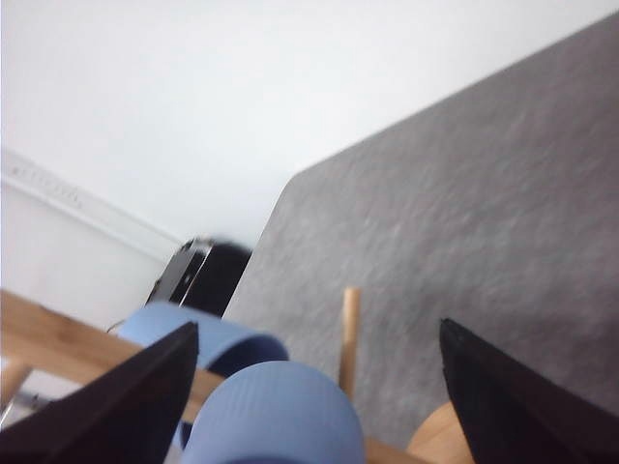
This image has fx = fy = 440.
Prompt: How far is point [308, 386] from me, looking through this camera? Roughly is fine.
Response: About 15cm.

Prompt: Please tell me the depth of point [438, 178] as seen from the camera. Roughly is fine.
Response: About 57cm.

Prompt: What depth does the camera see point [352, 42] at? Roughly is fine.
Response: 64cm from the camera.

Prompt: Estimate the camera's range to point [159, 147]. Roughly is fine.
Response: About 122cm.

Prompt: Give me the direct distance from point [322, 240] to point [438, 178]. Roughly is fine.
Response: Straight line: 25cm.

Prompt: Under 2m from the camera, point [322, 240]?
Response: Yes.

